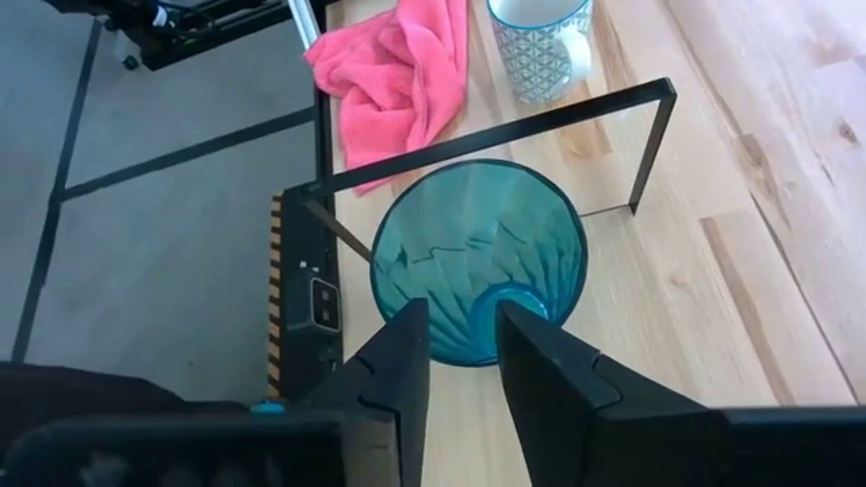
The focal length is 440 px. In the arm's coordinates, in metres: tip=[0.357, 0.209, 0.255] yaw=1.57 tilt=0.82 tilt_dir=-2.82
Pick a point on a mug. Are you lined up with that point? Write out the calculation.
Mug: at (539, 26)
Where the gripper would land, going straight down: (552, 395)
Error right in the picture ≈ 0.024 m (measured parallel to the ground, though from here the point appears left of the landing spot)
Error up in the picture ≈ 0.260 m
Picture right, in the arm's axes = (cos(yaw), sin(yaw)) = (cos(1.57), sin(1.57)) = (0.001, 1.000)
Picture up, in the arm's axes = (-sin(yaw), cos(yaw)) = (-1.000, 0.001)
Move = error right · picture right + error up · picture up = 0.024 · (0.001, 1.000) + 0.260 · (-1.000, 0.001) = (-0.260, 0.024) m
New position = tip + move = (0.357, 0.209) + (-0.260, 0.024) = (0.097, 0.233) m
Length of the move = √((-0.260)² + 0.024²) = 0.261 m
Lined up (within 0.02 m)? 0.261 ≥ 0.02, so no
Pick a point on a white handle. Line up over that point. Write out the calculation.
White handle: at (570, 35)
Where the gripper would land, going straight down: (552, 395)
Error right in the picture ≈ 0.046 m
Error up in the picture ≈ 0.258 m
Picture right, in the arm's axes = (cos(yaw), sin(yaw)) = (cos(1.57), sin(1.57)) = (0.001, 1.000)
Picture up, in the arm's axes = (-sin(yaw), cos(yaw)) = (-1.000, 0.001)
Move = error right · picture right + error up · picture up = 0.046 · (0.001, 1.000) + 0.258 · (-1.000, 0.001) = (-0.258, 0.046) m
New position = tip + move = (0.357, 0.209) + (-0.258, 0.046) = (0.099, 0.255) m
Length of the move = √((-0.258)² + 0.046²) = 0.262 m
Already lined up (within 0.02 m)? 0.262 ≥ 0.02, so no
